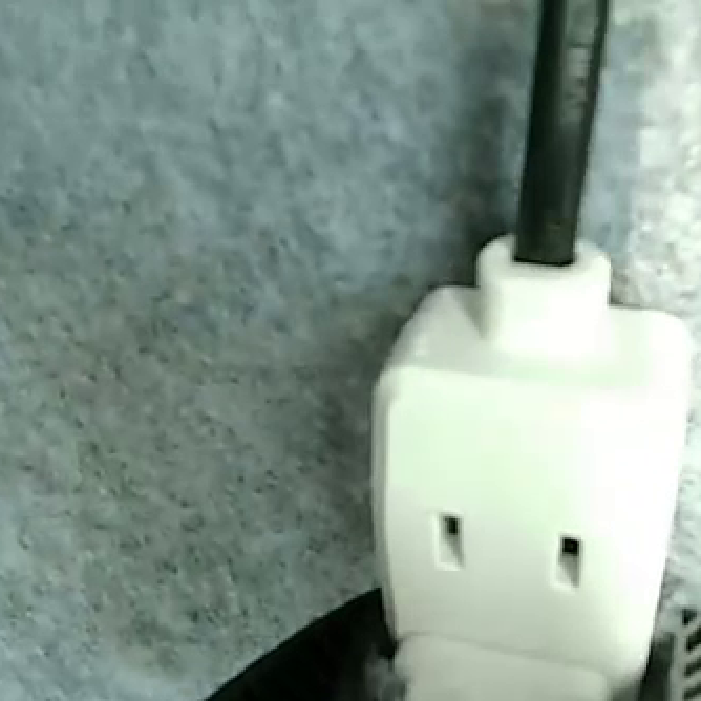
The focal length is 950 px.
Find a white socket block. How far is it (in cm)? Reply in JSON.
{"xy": [534, 401], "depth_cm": 9.7}
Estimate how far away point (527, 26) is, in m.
0.098
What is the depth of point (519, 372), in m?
0.098
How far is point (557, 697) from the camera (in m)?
0.109
